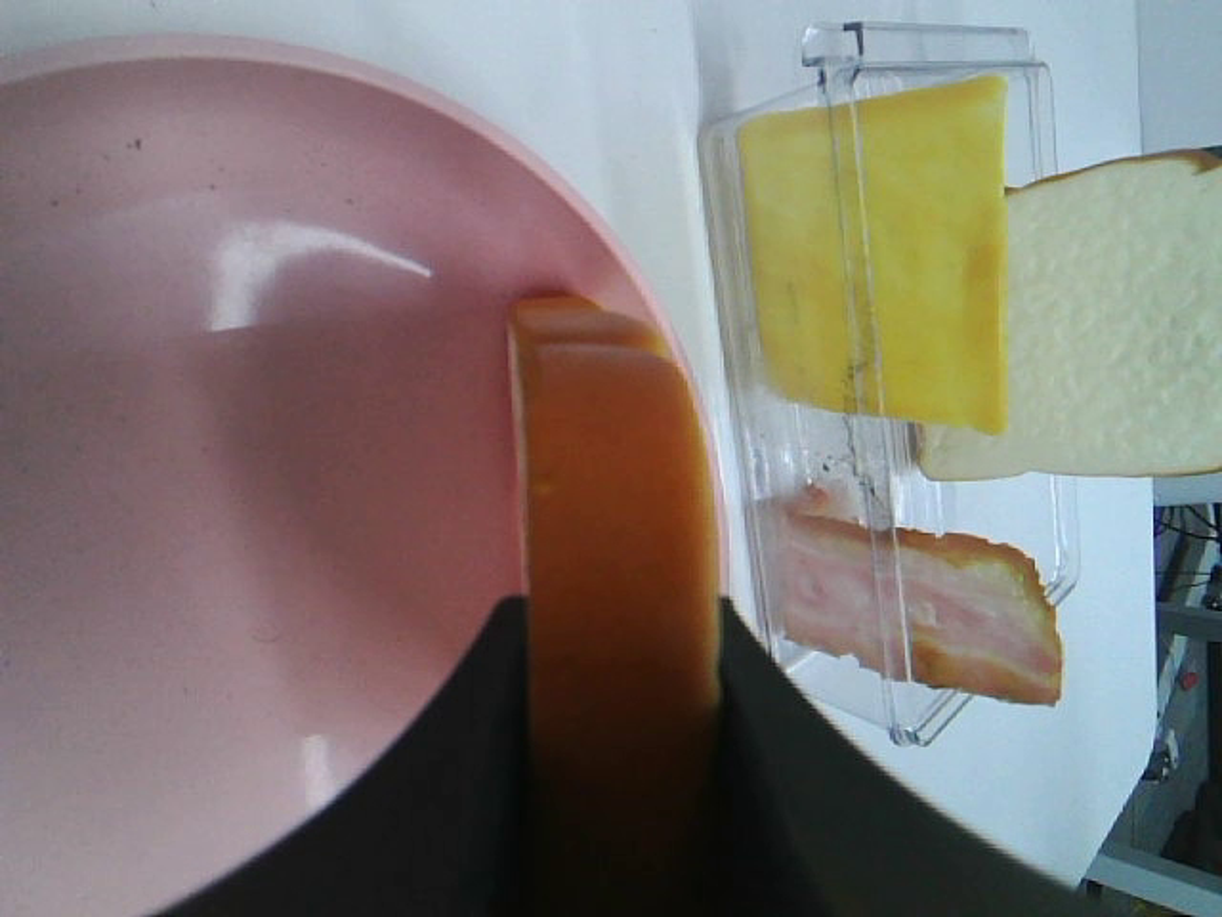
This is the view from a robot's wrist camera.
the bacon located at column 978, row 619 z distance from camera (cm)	24
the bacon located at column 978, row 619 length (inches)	3
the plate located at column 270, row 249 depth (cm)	17
